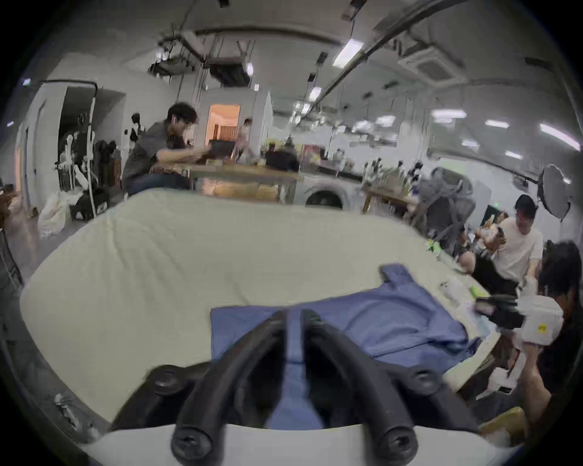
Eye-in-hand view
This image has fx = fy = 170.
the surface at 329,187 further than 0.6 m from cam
Yep

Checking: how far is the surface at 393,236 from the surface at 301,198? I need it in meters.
0.81 m

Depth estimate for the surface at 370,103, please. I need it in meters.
6.32 m

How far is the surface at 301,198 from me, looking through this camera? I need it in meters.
1.45 m

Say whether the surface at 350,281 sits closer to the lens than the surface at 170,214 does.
Yep

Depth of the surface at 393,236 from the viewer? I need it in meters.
0.95 m

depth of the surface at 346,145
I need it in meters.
7.50 m

